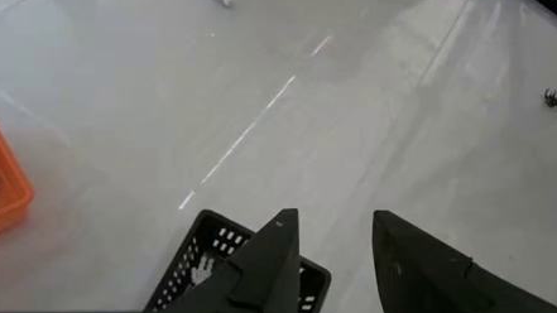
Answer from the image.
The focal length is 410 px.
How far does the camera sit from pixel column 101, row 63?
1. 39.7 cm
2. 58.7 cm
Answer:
1. 39.7 cm
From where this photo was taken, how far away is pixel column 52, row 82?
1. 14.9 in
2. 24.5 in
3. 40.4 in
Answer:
1. 14.9 in
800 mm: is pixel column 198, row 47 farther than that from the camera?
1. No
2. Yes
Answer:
1. No
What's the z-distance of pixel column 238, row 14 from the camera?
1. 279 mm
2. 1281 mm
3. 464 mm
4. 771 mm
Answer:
3. 464 mm
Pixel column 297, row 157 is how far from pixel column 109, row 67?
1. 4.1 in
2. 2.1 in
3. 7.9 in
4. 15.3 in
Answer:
3. 7.9 in
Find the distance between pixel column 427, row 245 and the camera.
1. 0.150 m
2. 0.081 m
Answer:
2. 0.081 m
